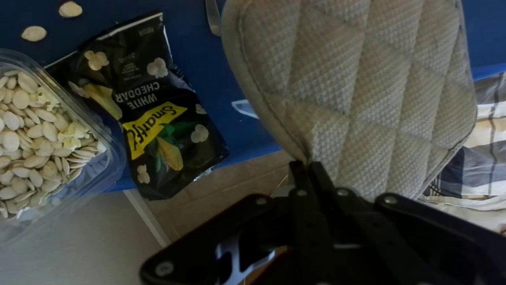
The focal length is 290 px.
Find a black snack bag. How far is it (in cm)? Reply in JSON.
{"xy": [121, 72], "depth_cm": 28.1}
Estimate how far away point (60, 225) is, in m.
0.798
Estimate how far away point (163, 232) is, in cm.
153.0
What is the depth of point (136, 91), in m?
0.289
